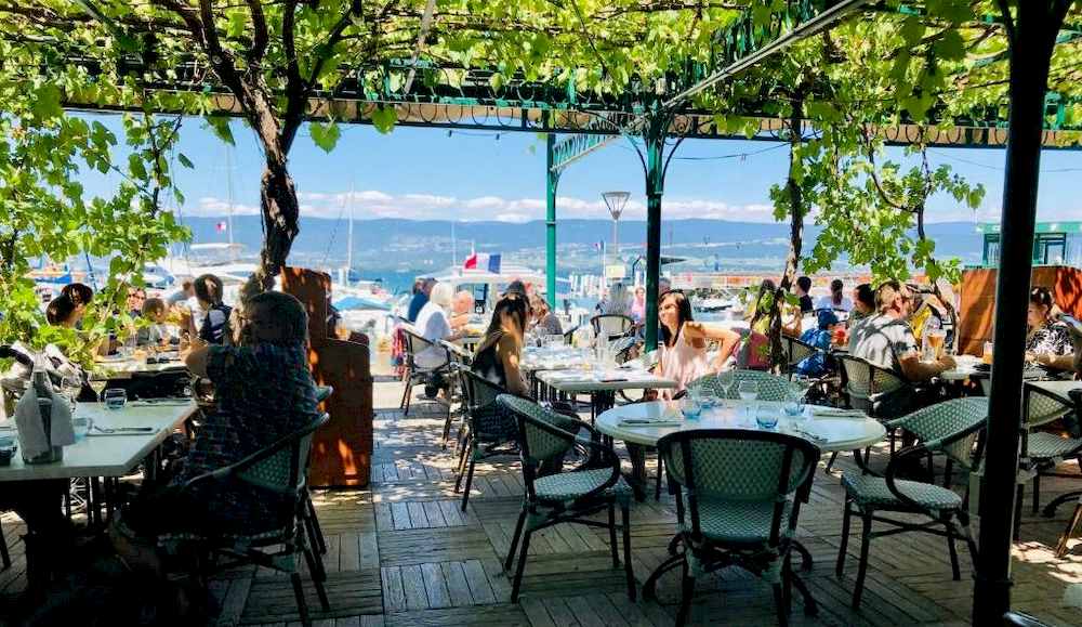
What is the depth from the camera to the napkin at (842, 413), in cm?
407.0
